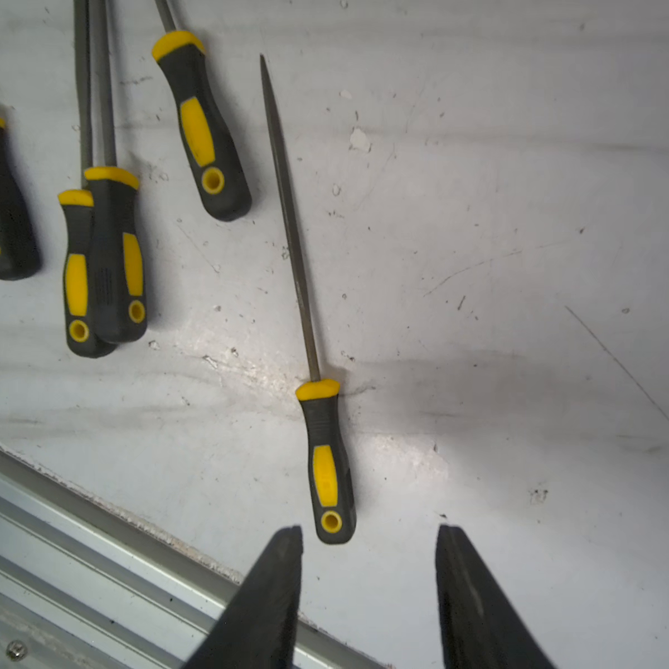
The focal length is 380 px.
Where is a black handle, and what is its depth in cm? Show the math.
Position in the image: (177, 49)
Endpoints: (181, 133), (223, 119)
Size in pixels = √((223 - 181)² + (133 - 119)²) = 44 px
Real size ≈ 1.5 cm
Distance from the camera = focal length × real size / size in pixels = 380 × 1.5 / 44 = 13.0 cm
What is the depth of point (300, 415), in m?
0.16
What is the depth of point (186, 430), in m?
0.17
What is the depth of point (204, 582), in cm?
17.7
